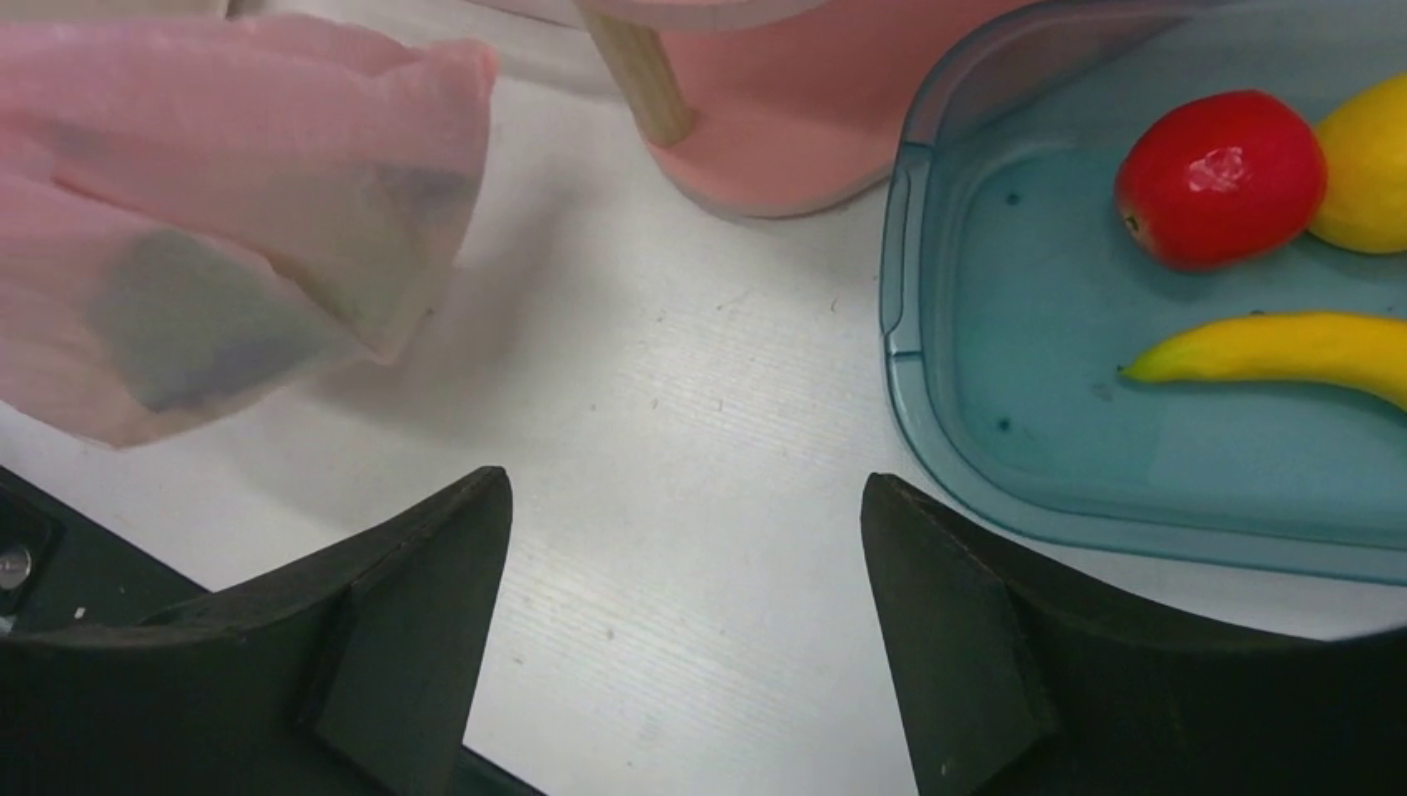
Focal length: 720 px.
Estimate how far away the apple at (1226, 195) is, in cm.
33.1
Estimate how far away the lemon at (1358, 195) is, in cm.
32.3
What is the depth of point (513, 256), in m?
0.462
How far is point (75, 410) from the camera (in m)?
0.278
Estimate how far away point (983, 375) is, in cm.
38.7
